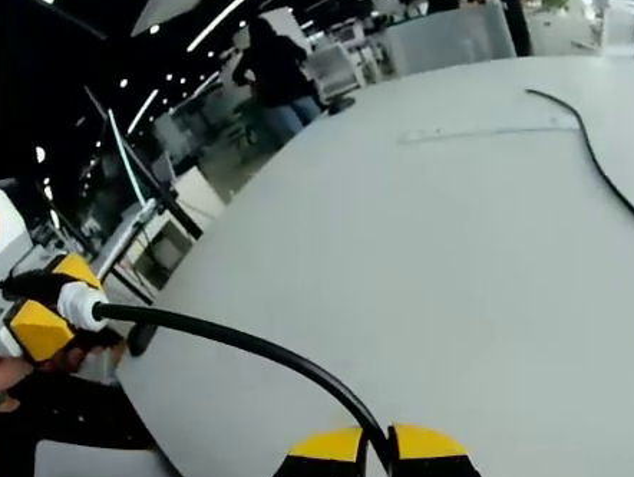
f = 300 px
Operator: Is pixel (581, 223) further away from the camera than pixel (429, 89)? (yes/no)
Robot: no
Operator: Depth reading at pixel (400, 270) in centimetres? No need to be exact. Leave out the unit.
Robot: 28
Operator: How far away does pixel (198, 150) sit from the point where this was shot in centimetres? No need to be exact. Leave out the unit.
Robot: 487
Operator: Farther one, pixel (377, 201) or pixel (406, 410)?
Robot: pixel (377, 201)
